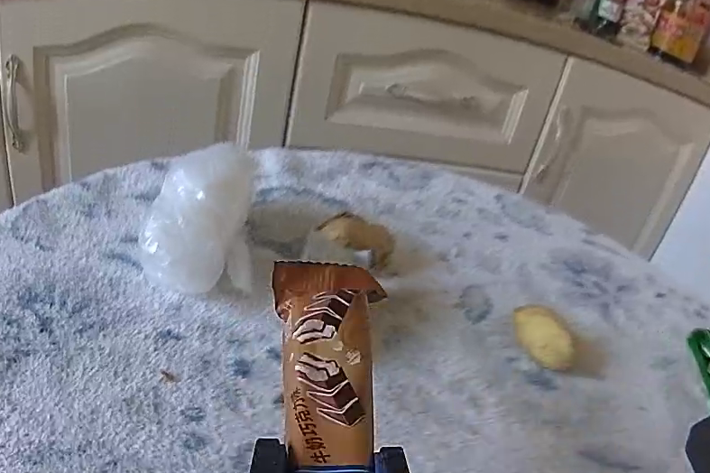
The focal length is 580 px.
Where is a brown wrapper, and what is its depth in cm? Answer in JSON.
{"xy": [321, 301], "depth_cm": 14.4}
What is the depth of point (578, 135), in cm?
84.1
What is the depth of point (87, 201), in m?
0.30
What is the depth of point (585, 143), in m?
0.85
